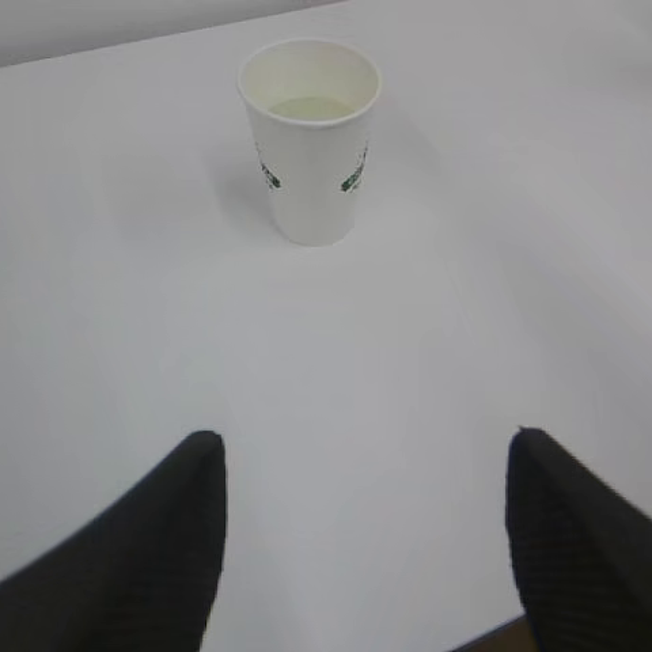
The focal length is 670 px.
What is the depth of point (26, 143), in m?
0.527
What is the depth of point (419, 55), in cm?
61.7
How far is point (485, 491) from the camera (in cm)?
35.6
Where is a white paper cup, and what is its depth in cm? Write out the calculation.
Position in the image: (307, 88)
Edge pixels: (280, 228), (317, 40)
Apparent size = √((317 − 280)² + (228 − 40)²) = 192 px
Real size ≈ 12.4 cm
Depth = focal length × real size ÷ apparent size = 670 × 12.4 ÷ 192 = 43.3 cm
